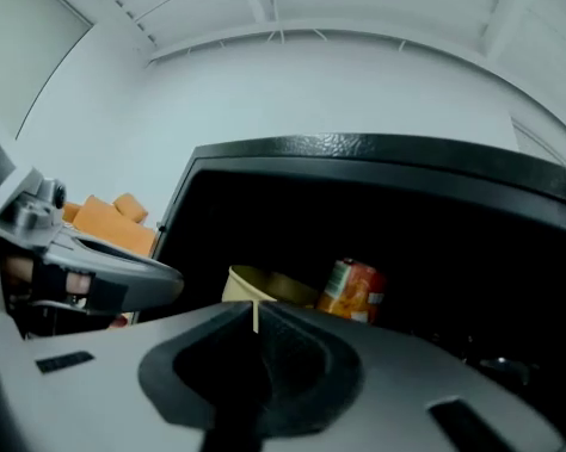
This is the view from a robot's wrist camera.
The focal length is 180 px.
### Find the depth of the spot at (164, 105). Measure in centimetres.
The spot at (164, 105) sits about 126.9 centimetres away.

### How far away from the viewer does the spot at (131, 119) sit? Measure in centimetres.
Somewhere near 134.2 centimetres.

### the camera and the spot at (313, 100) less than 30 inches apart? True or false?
false

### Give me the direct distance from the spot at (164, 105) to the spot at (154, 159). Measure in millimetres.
~641 millimetres

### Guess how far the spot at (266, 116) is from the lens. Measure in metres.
It's roughly 1.027 metres from the lens.

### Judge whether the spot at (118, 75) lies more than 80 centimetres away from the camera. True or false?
true

